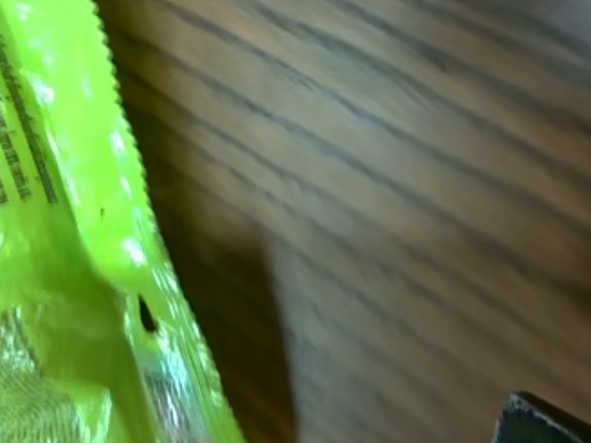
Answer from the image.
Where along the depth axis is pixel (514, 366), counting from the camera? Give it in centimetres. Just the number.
12.7
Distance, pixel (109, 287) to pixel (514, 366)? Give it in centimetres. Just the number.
8.5
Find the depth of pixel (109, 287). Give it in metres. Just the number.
0.121
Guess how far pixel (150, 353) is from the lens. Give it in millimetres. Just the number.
121
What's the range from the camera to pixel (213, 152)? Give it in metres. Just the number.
0.132
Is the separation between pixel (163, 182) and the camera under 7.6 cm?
No.
